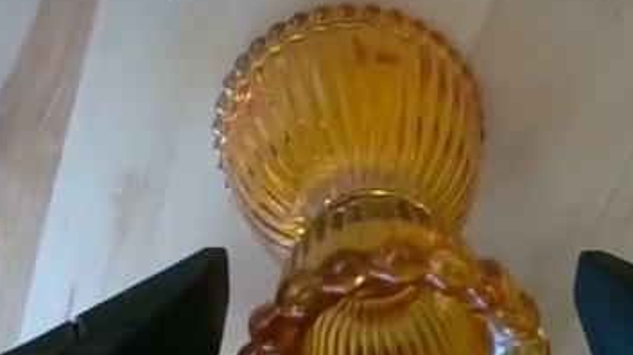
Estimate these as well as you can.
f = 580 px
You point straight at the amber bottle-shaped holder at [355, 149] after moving 10 millimetres left and 19 millimetres up.
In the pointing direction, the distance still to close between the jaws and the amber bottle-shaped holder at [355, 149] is 18 millimetres.
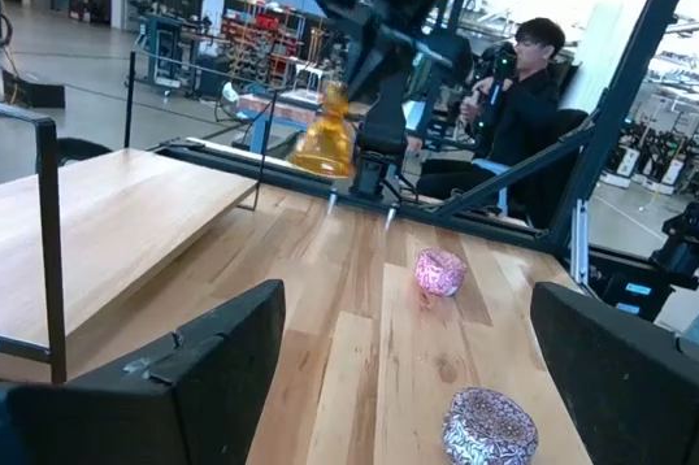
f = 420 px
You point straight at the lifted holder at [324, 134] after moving 58 millimetres left and 8 millimetres up.
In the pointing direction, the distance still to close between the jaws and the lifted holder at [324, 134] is 330 millimetres.
